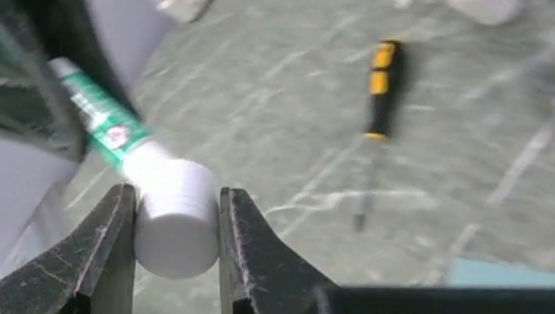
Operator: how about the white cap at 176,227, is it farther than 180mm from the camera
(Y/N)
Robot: N.
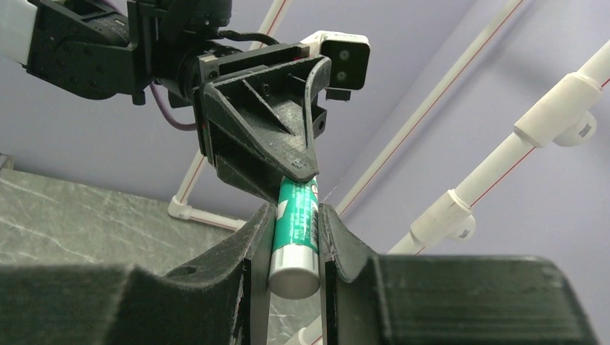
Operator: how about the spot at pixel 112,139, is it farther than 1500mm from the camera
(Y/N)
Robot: N.
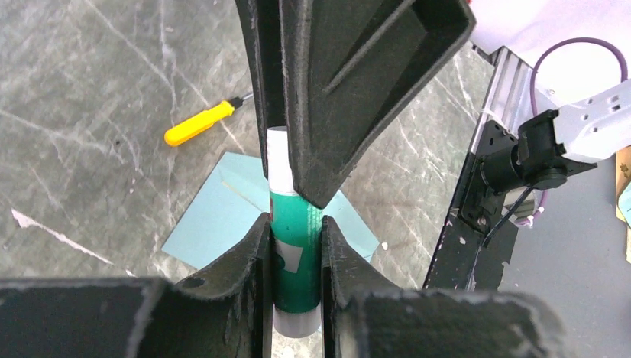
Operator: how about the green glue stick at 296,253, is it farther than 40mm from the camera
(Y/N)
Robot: Y.
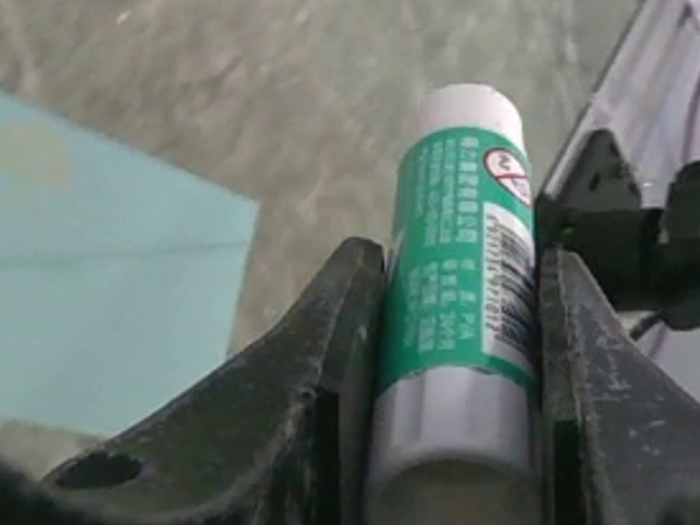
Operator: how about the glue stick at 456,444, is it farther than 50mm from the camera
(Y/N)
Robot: Y.
